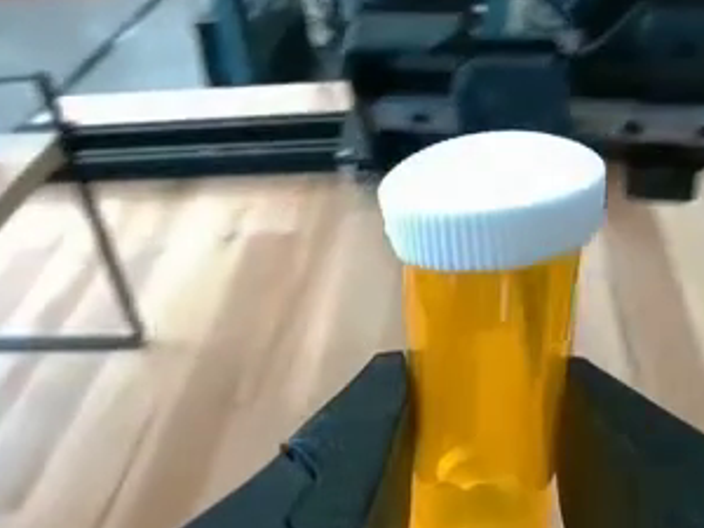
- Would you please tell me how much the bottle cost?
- The photo can't show its price.
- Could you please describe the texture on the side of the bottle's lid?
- The side of the lid has fine vertical ridges.
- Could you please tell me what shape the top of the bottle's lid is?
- Round
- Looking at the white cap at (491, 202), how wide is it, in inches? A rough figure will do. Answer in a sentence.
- I'd put it at 1 inch.
